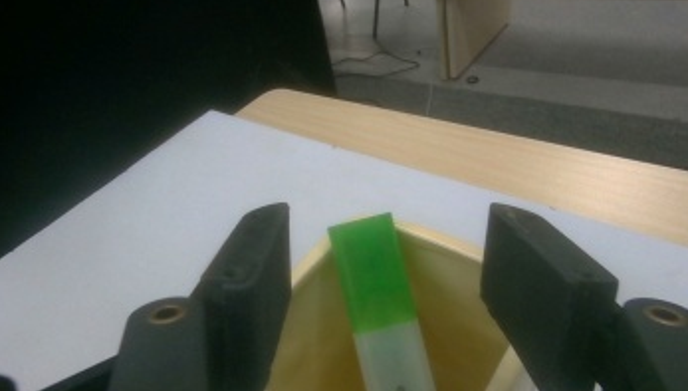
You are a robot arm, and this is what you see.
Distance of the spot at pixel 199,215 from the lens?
14.9 in
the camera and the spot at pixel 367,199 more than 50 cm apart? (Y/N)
N
